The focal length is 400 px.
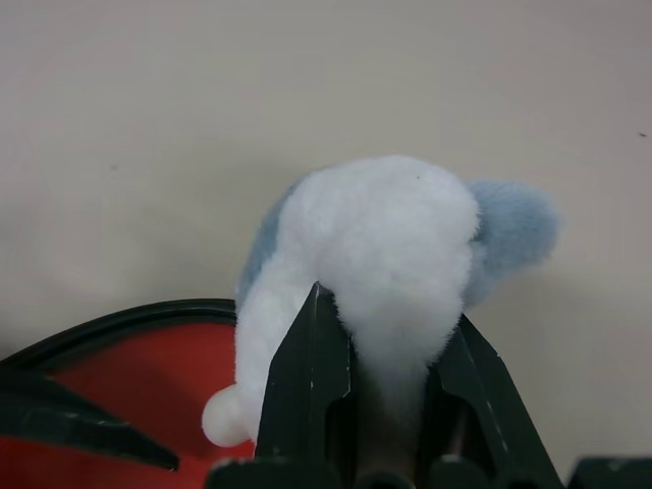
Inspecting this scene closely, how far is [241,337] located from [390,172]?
0.06 m

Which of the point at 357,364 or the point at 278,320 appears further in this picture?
the point at 278,320

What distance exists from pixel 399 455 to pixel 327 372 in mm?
22

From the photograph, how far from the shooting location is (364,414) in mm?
67

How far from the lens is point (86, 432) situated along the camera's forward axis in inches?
4.12

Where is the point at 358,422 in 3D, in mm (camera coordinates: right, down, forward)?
(6, 29, 66)

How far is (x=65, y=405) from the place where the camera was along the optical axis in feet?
0.34

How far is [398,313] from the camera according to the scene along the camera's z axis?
63 millimetres

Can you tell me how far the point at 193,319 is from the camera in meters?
0.15

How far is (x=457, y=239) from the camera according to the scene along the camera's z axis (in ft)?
0.22

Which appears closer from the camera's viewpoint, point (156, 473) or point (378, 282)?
point (378, 282)

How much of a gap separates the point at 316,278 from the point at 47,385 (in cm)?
8.1

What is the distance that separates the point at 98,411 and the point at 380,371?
86mm

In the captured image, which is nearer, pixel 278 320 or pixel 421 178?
pixel 421 178

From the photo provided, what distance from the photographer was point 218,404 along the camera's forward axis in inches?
4.18

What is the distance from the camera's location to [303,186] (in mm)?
101

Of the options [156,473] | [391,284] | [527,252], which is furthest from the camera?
[156,473]

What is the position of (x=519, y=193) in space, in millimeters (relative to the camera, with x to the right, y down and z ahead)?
(42, -11, 85)

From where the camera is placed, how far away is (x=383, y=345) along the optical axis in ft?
0.21

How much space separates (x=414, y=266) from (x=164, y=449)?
0.319ft

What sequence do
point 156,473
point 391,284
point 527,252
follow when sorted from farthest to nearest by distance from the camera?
1. point 156,473
2. point 527,252
3. point 391,284

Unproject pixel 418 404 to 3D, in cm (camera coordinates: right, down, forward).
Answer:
(1.6, 2.6, 6.6)

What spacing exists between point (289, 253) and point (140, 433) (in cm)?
6.8
